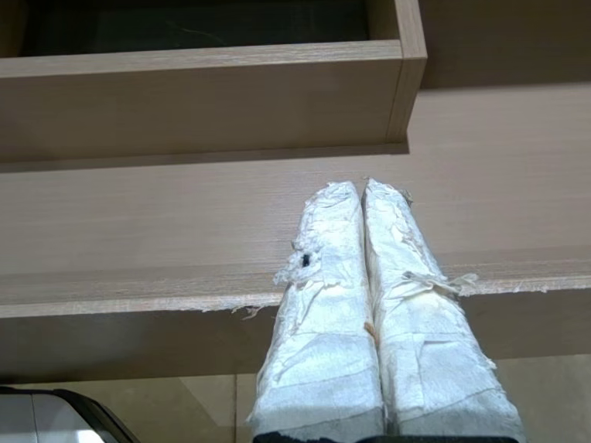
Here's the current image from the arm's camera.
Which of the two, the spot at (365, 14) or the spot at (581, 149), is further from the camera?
Of the spot at (365, 14) and the spot at (581, 149), the one farther from the camera is the spot at (365, 14).
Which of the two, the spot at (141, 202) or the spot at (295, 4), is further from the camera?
Of the spot at (141, 202) and the spot at (295, 4), the one farther from the camera is the spot at (295, 4).
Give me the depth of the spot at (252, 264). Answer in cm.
Measured from the camera, the spot at (252, 264) is 43.7 centimeters away.
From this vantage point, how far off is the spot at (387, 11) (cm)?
The depth at the spot at (387, 11) is 41.2 centimeters.
